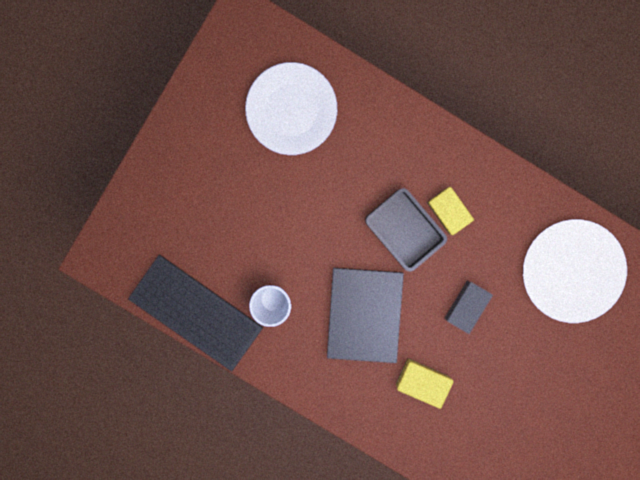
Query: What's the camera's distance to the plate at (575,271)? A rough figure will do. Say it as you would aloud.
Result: one hundred forty-two centimetres
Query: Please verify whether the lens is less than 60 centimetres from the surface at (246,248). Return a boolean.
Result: false
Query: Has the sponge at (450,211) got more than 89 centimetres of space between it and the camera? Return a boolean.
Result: true
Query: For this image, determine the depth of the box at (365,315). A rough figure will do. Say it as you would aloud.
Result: one hundred forty-one centimetres
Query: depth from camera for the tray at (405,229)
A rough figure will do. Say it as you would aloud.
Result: one hundred forty-two centimetres
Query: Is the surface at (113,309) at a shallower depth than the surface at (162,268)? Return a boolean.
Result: false
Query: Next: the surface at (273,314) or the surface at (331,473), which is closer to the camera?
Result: the surface at (273,314)
